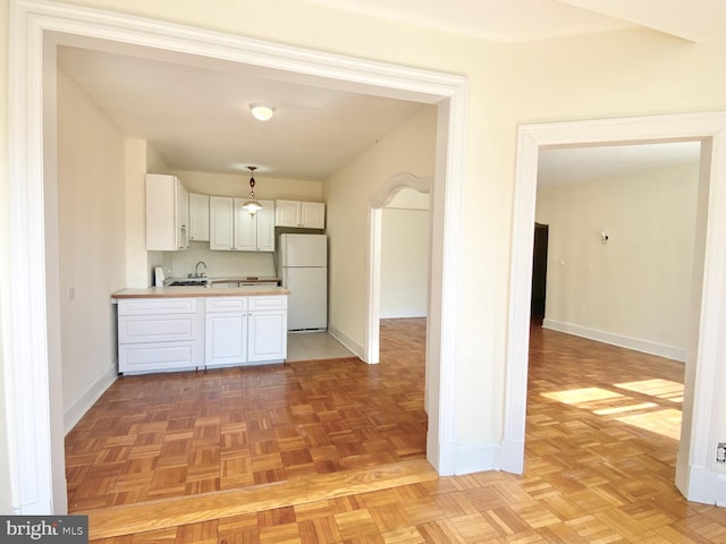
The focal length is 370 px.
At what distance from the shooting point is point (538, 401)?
11.4 ft

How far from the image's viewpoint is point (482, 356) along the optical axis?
88.5 inches

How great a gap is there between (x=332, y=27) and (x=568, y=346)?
18.2 ft

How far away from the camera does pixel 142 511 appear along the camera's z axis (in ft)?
6.06

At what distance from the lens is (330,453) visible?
8.06 ft

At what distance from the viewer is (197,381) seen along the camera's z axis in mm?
3799

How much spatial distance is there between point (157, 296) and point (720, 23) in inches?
182

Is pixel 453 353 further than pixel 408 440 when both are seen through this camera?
No

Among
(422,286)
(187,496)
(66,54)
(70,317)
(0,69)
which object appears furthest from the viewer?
(422,286)

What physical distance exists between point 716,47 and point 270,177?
559 centimetres

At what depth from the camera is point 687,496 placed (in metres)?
2.06

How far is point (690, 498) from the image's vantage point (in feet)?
6.72

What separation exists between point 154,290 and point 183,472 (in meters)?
2.47

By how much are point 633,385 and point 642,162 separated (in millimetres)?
2959

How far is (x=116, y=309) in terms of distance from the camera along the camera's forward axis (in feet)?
12.6

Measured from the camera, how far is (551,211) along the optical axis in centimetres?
695

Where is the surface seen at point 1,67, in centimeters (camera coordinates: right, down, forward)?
(-141, -80, 144)

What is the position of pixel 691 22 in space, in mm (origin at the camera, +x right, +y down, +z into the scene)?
(1556, -1185, 1752)

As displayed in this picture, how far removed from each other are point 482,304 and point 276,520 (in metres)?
1.60

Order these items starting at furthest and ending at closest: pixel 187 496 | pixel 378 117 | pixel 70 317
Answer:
pixel 378 117, pixel 70 317, pixel 187 496

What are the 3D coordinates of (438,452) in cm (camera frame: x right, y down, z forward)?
(46, 110, 224)

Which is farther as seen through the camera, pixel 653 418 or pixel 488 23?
pixel 653 418

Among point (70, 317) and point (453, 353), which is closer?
point (453, 353)
